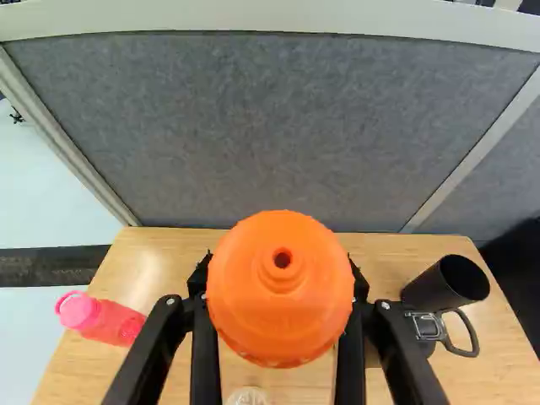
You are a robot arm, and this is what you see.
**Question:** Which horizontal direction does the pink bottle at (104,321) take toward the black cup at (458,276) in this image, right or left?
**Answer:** right

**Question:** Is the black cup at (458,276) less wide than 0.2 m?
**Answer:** yep

